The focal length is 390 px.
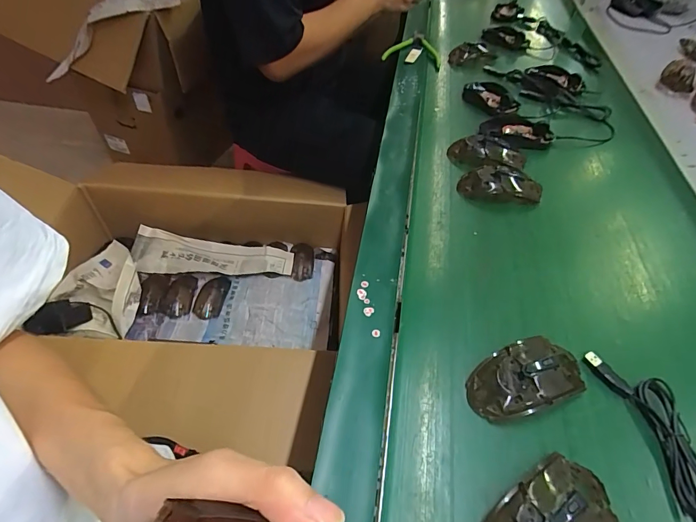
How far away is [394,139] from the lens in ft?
1.981

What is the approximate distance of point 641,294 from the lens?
1.423 ft

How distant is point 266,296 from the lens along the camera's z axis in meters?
0.882

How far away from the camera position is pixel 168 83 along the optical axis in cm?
136.3

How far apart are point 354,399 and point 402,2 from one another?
31.87 inches

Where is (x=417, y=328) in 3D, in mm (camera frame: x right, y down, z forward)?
(70, 68, 396)

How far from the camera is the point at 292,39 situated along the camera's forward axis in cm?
75.0

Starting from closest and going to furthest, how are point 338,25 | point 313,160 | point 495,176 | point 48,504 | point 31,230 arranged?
point 48,504, point 31,230, point 495,176, point 338,25, point 313,160

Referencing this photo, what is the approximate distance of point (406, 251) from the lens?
1.532ft

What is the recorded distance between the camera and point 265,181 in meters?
0.963

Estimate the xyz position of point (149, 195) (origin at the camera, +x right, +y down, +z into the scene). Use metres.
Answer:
(-0.442, -0.145, 0.874)

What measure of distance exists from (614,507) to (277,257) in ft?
2.415

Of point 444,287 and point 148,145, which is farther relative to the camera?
point 148,145

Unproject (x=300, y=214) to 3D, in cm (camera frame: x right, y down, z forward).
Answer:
(-10.9, -10.7, 90.8)

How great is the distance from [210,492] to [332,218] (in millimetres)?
766

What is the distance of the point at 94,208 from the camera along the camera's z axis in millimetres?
889

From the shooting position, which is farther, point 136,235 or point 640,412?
point 136,235

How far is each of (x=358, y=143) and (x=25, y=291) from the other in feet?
2.778

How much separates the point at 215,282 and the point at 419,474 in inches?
26.60

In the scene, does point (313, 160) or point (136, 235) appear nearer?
point (136, 235)

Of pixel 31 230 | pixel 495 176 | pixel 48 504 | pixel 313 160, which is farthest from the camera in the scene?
pixel 313 160

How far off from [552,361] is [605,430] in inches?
2.74

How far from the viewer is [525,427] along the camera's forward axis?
337 mm
